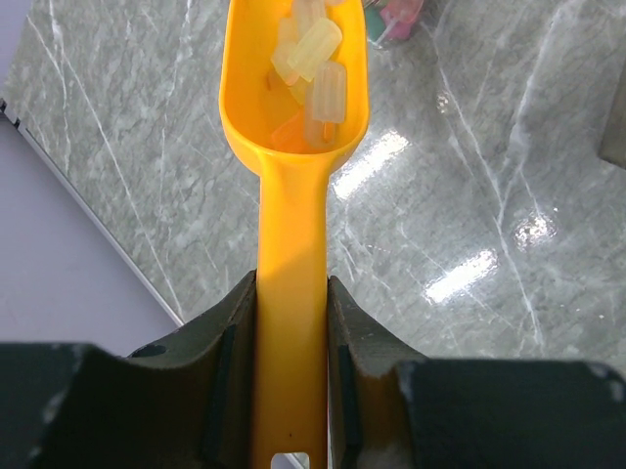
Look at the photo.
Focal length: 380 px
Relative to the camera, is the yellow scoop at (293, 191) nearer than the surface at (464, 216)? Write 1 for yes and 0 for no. 1
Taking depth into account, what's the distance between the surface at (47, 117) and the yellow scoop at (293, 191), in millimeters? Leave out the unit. 468
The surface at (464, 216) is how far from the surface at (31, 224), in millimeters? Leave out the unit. 493
